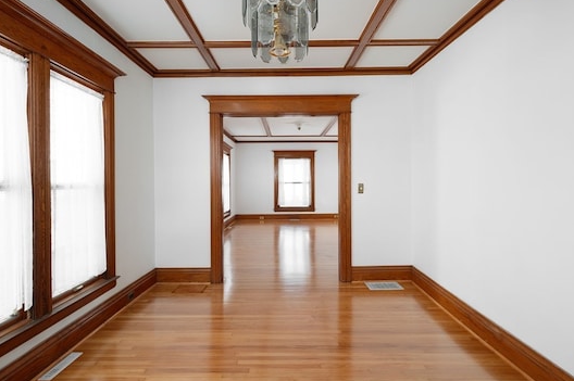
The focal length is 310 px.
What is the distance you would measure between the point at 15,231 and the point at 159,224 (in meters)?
1.99

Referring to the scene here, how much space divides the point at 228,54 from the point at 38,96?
1817 mm

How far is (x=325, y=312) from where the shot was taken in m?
3.04

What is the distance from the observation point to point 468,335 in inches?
100

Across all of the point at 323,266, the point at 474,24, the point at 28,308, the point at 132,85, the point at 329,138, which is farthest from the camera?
the point at 329,138

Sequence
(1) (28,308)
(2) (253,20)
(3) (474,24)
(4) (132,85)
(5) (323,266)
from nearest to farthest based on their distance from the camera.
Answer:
(2) (253,20)
(1) (28,308)
(3) (474,24)
(4) (132,85)
(5) (323,266)

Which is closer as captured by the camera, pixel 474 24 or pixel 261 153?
pixel 474 24

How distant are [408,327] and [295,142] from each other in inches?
312

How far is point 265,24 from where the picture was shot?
1629mm

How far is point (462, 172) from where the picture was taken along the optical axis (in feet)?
9.02

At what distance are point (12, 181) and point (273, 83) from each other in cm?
278

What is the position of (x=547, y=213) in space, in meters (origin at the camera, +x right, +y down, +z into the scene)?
(1.59, 0.14, 1.85)

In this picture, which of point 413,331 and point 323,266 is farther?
point 323,266

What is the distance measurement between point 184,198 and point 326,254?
2.66m

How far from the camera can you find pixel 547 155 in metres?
1.84

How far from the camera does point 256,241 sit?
6.65 meters

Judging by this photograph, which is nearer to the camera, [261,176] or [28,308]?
[28,308]

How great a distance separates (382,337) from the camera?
8.36ft

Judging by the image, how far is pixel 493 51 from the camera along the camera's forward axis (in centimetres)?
232

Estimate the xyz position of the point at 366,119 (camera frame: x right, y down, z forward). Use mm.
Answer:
(1015, -896, 3856)

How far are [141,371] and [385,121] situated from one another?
11.5 ft

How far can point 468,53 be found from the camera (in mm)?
2634

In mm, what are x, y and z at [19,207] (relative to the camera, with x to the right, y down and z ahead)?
(-1682, 107, 1987)
